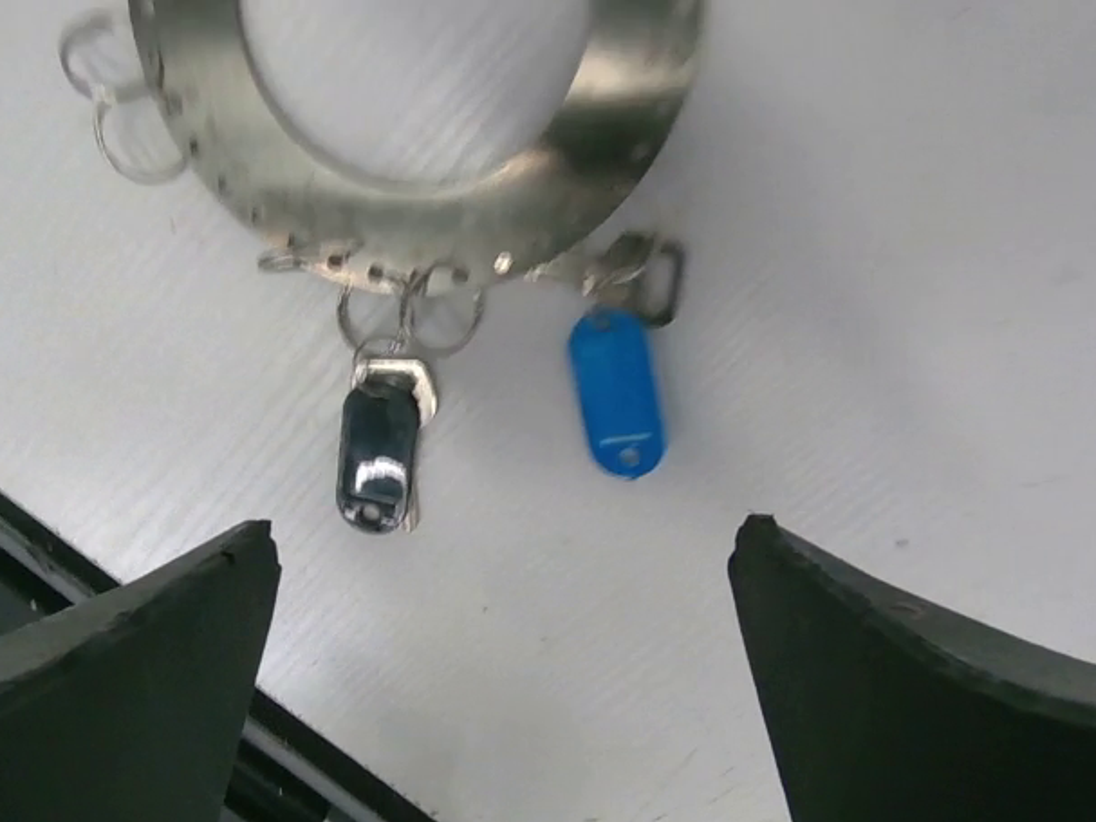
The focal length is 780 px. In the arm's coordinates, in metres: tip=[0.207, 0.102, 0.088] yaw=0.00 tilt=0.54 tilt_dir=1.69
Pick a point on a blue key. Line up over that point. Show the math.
Blue key: at (607, 347)
Spot straight below the gripper: (526, 406)
Error right in the picture ≈ 0.022 m
Error up in the picture ≈ 0.019 m
Picture right, in the arm's axes = (cos(yaw), sin(yaw)) = (cos(0.00), sin(0.00)) = (1.000, 0.000)
Picture up, in the arm's axes = (-sin(yaw), cos(yaw)) = (0.000, 1.000)
Move = error right × picture right + error up × picture up = 0.022 × (1.000, 0.000) + 0.019 × (0.000, 1.000) = (0.022, 0.019) m
New position = tip + move = (0.207, 0.102) + (0.022, 0.019) = (0.229, 0.121) m
Distance to move = √(0.022² + 0.019²) = 0.029 m
Lined up to begin with (within 0.02 m)? 0.029 ≥ 0.02, so no
